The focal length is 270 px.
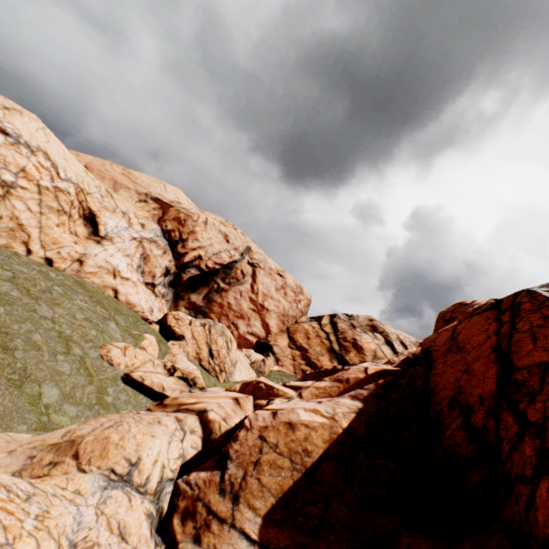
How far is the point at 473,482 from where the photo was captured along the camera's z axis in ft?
34.3

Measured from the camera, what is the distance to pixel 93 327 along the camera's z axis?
18906mm

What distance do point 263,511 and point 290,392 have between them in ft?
31.0

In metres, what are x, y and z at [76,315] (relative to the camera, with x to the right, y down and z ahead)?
(-13.48, 2.78, 18.72)

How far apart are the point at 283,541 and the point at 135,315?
22.4 m

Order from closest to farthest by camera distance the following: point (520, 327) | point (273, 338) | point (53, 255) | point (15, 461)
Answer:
point (15, 461) < point (520, 327) < point (53, 255) < point (273, 338)

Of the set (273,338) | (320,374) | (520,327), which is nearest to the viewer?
(520,327)

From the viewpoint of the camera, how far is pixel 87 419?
1254 centimetres

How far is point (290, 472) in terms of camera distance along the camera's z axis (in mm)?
10688

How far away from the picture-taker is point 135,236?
109 ft

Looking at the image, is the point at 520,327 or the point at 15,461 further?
the point at 520,327

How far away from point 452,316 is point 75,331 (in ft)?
81.3

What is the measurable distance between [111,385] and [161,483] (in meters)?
8.05

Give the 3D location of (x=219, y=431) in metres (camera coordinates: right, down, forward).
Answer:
(-2.75, 7.79, 13.66)

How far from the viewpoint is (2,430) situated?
1038 cm

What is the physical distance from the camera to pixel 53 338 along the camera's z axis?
1548 centimetres

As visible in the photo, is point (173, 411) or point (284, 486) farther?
point (173, 411)

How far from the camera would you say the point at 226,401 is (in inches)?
648

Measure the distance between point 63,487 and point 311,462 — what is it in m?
8.39

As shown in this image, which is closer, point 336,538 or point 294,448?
point 336,538

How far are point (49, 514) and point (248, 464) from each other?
6.88 meters

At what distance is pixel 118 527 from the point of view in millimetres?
7719

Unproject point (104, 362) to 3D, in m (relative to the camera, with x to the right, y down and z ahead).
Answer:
(-10.42, 5.38, 16.80)
